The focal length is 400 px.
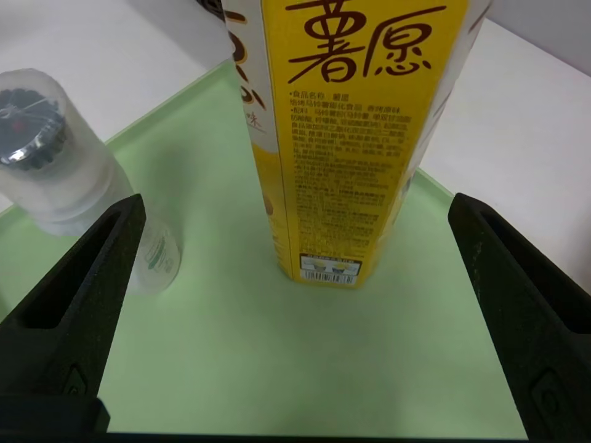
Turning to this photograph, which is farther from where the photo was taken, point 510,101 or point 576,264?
point 510,101

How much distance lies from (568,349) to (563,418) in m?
0.012

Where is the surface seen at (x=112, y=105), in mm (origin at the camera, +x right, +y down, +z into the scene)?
(-152, -96, 319)

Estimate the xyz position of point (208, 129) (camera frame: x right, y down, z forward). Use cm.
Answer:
(-6.8, -7.1, 30.6)

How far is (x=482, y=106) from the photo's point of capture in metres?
0.319

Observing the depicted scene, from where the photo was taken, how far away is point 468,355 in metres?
0.236

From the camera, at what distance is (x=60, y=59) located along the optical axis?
342 mm

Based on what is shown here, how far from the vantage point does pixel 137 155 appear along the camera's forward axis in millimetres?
295

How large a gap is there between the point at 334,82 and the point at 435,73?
0.076ft

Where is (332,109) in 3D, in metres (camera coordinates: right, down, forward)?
(0.010, -0.030, 0.109)

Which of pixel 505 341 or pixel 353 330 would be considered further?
pixel 353 330

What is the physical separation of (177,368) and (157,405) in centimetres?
2.2

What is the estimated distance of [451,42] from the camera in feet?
0.283

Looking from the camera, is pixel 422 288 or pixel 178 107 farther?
pixel 178 107

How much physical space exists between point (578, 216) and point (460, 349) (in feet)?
0.415

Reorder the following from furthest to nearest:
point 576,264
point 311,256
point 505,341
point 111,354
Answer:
1. point 576,264
2. point 111,354
3. point 311,256
4. point 505,341

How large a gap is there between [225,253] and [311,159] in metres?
0.146

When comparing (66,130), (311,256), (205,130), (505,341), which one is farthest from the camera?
(205,130)

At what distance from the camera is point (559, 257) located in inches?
10.44

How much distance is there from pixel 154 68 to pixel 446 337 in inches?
12.02

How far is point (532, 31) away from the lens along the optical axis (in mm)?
339

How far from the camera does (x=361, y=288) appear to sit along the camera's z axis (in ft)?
0.828

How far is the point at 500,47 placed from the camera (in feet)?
1.134
